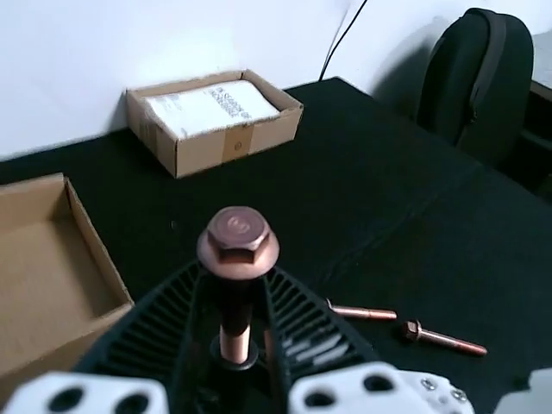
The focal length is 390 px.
The point at (341, 31) is it farther from camera than the copper hex-head bolt near (237, 243)? Yes or no? Yes.
Compute the depth of the point at (317, 65) in camera coordinates. Use cm. 68.7 centimetres.
Figure out whether the point at (139, 212) or the point at (117, 337) is nearer the camera. The point at (117, 337).
Which of the point at (377, 312) and the point at (417, 235) is the camera farther from? The point at (417, 235).
Is the camera more than 100 centimetres away from the point at (306, 15)? Yes or no? No.
